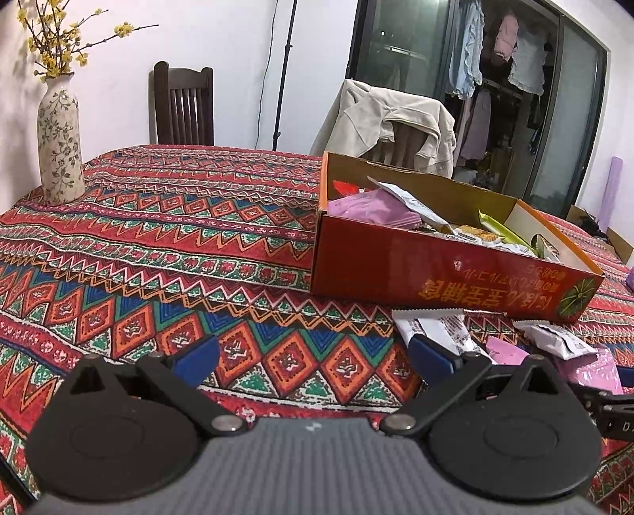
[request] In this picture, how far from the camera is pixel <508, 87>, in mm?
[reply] 2344 millimetres.
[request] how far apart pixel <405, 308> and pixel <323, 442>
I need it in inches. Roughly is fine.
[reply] 8 inches.
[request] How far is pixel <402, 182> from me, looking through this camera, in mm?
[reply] 397 millimetres.
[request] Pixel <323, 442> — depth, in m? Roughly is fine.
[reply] 0.05 metres.
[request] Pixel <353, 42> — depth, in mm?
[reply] 1495 millimetres.
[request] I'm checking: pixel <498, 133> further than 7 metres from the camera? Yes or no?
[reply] No.
